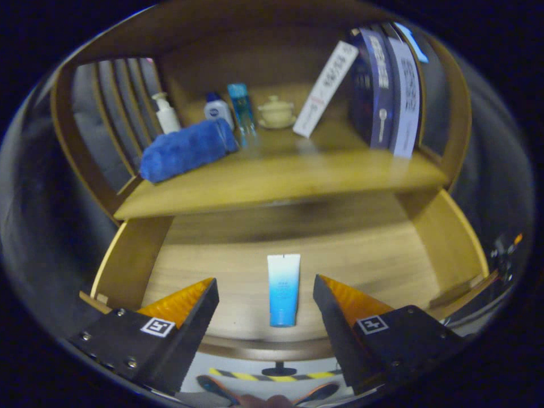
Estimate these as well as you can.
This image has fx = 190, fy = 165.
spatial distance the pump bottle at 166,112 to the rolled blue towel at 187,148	20 cm
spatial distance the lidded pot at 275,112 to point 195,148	19 cm
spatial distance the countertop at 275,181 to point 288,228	11 cm
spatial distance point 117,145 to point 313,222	38 cm
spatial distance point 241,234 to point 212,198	11 cm
